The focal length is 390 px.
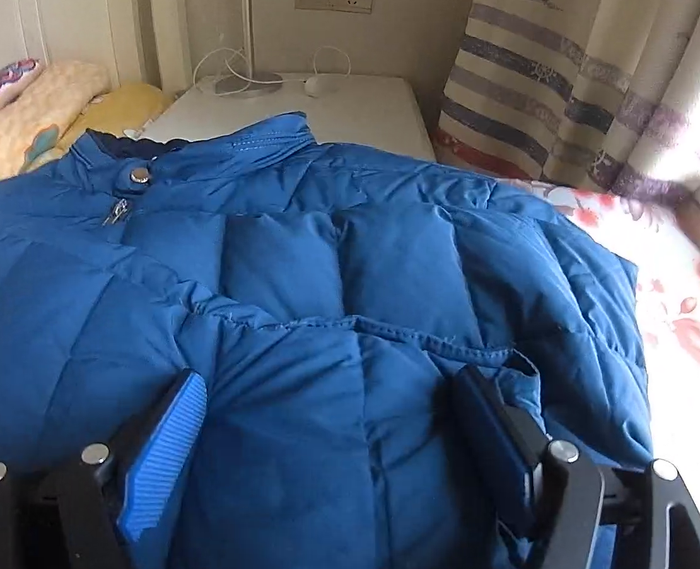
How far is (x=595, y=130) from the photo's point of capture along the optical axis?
1.245ft

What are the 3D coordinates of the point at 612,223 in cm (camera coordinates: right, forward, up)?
(19.8, 24.2, 4.4)

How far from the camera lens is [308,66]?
810 millimetres

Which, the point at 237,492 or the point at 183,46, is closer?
the point at 237,492

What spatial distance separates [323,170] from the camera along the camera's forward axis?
0.711 feet

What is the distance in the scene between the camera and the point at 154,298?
0.411 ft

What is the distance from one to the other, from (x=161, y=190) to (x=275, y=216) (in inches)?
3.20

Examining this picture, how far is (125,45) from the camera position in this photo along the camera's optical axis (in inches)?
27.74

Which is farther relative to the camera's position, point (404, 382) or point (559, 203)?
point (559, 203)

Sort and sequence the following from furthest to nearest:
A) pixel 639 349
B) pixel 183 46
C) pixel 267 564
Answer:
pixel 183 46 → pixel 639 349 → pixel 267 564

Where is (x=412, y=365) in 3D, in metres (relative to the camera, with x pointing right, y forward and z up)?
(0.019, 0.118, -0.025)

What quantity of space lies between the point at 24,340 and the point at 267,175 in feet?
0.501

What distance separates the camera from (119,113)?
67.0cm

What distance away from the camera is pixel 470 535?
0.280ft

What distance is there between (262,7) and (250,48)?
0.347 feet

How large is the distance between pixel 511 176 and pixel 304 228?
1.841ft

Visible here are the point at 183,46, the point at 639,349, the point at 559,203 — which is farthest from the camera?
the point at 183,46

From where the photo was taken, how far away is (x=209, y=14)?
703 mm

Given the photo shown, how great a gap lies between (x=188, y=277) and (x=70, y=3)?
1048 millimetres

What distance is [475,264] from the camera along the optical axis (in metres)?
0.146

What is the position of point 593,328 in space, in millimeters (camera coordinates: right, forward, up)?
(94, 129, -17)

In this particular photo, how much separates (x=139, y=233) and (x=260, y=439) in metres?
0.110

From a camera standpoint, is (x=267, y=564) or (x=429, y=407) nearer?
(x=267, y=564)
